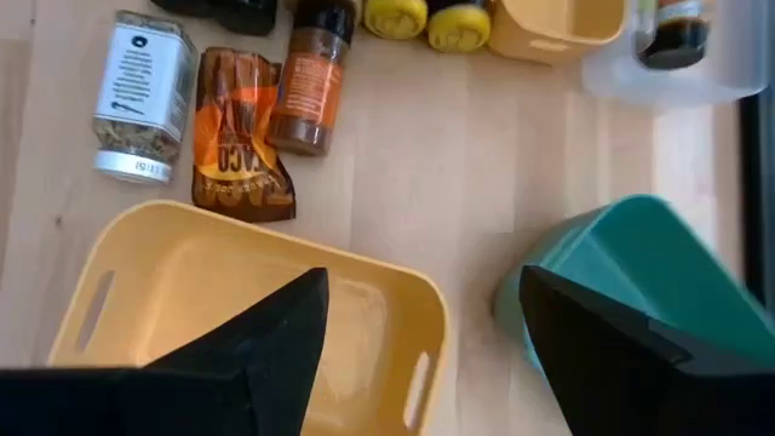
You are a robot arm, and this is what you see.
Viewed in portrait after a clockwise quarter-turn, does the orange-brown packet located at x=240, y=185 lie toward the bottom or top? Top
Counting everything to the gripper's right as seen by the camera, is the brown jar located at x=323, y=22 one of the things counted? No
